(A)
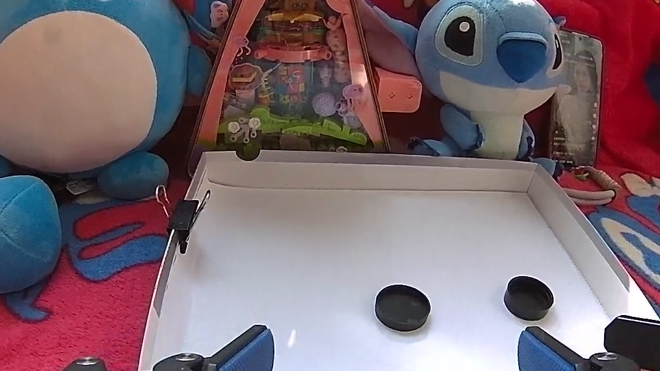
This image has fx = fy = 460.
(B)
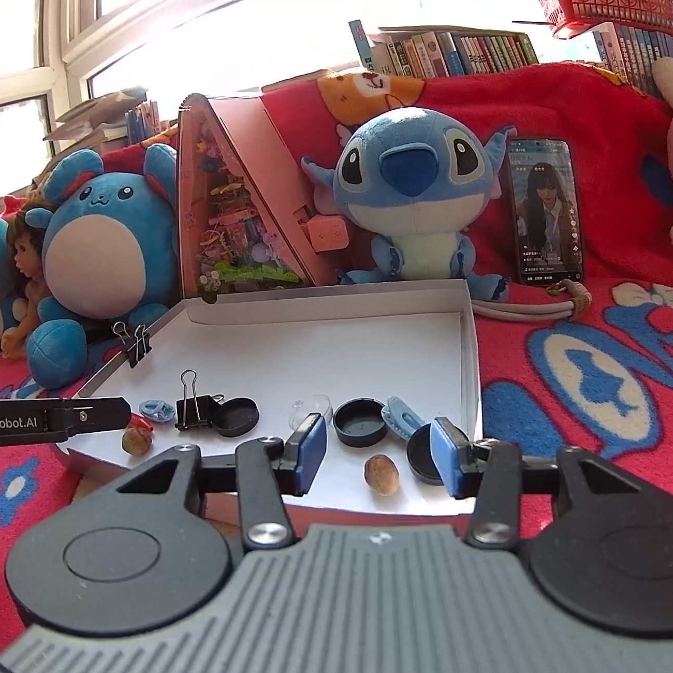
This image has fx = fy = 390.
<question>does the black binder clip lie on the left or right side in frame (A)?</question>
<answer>left</answer>
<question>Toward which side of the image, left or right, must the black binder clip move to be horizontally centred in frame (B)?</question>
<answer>right</answer>
